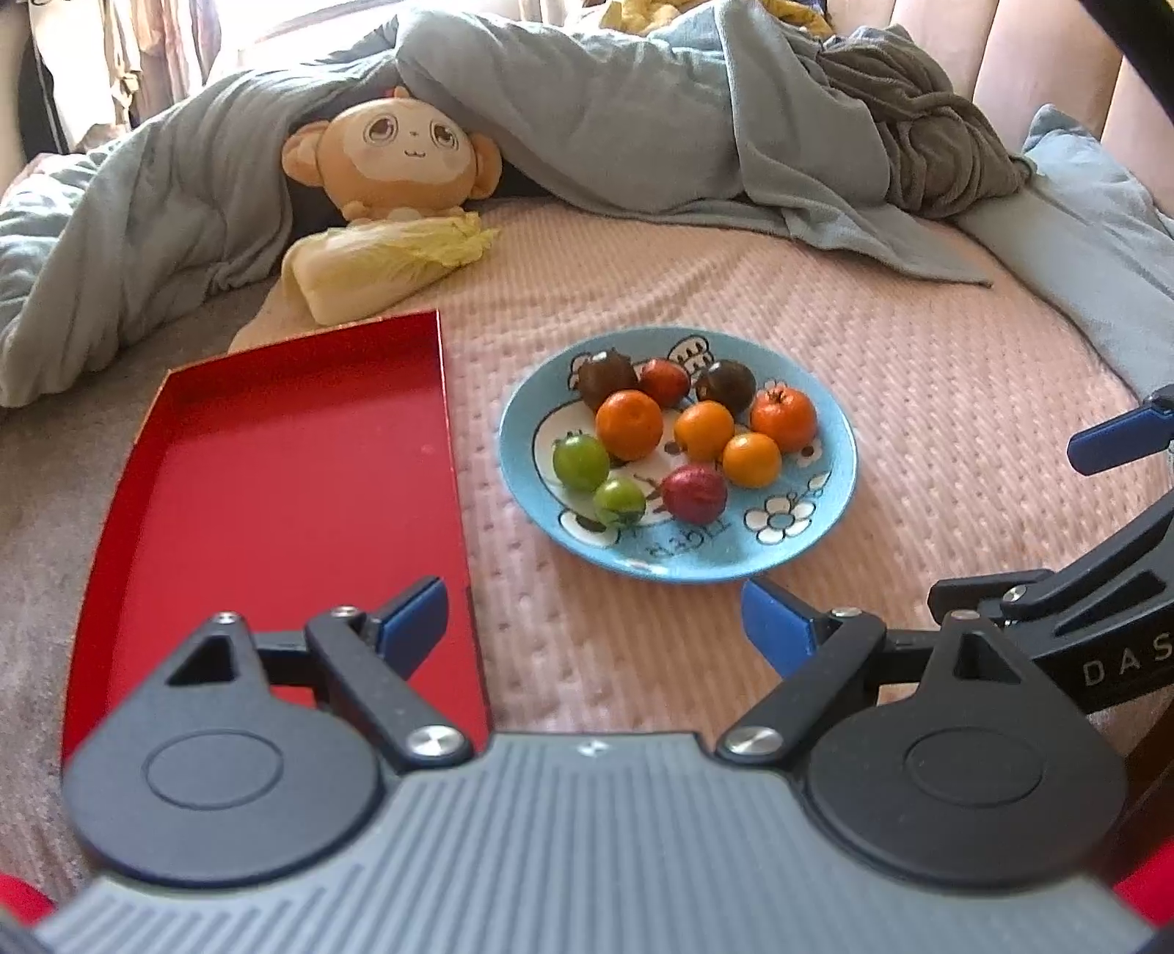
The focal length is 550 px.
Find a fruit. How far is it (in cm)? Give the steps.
Location: (683, 434)
Opposite edges: (682, 450), (729, 413)
Span in the image = √((729 - 682)² + (450 - 413)²) = 60 px
Physical span ≈ 3.5 cm
Depth = focal length · physical span / span in the image = 550 · 3.5 / 60 = 32.1 cm
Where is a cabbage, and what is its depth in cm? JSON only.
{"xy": [382, 257], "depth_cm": 41.7}
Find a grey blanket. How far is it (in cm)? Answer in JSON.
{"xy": [624, 111], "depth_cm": 51.2}
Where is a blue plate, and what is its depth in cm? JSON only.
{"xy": [830, 514], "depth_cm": 25.4}
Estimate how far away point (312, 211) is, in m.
0.53
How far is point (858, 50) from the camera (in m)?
0.52
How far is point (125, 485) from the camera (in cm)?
26.4
